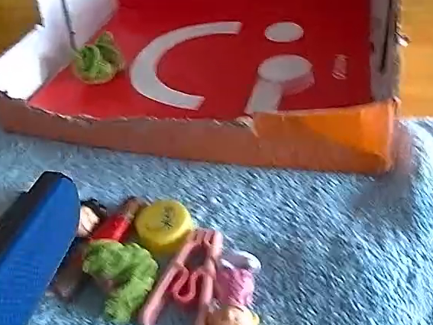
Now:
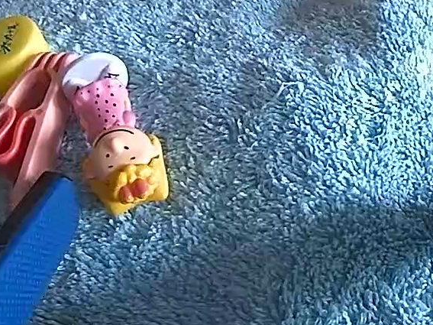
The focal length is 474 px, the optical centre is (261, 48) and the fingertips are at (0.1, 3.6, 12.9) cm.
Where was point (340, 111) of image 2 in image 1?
[390, 267]
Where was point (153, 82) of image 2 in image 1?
[273, 249]
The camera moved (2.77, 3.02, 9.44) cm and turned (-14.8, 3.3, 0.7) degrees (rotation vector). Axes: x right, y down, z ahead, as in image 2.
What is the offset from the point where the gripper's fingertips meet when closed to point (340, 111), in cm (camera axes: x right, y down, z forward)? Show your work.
Same point in image 1: (390, 267)
Lens distortion: too large to triangulate
Depth ≈ 13.8 cm
Right of the camera = (x - centre x) × depth / focal length = (340 - 261) × 13.8 / 474 = 2.3 cm
Down from the camera = (y - centre y) × depth / focal length = (111 - 48) × 13.8 / 474 = 1.8 cm
Offset = (right, down, depth) - fingertips = (2.3, 1.8, 13.8) - (0.1, 3.6, 12.9) = (2.2, -1.8, 0.9) cm
If I closed now, would that point be between the fingertips? maybe
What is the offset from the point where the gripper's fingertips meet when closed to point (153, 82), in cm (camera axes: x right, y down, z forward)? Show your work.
Same point in image 1: (273, 249)
Lens distortion: noticeable, but triangulation still works here
With the camera's turn undone = (273, 249) rotated by (14.8, -3.3, -0.7) degrees = (247, 116)
Shift in x = 247 - 153 = 94 px
Pixels from centre = 247 - 261 = -14 px
Depth = (focal length × move right - pixels from centre × move ahead) / shift = (474 × 2.77 - (-14) × 9.44) / 94 = (1312.98 - (-132.16)) / 94 = 1445.14 / 94 = 15.4 cm
Right of the camera = (x - centre x) × depth / focal length = (153 - 261) × 15.4 / 474 = -3.5 cm
Down from the camera = (y - centre y) × depth / focal length = (82 - 48) × 15.4 / 474 = 1.1 cm
Offset = (right, down, depth) - fingertips = (-3.5, 1.1, 15.4) - (0.1, 3.6, 12.9) = (-3.6, -2.5, 2.5) cm
If I closed now, would that point be between the fingertips? no
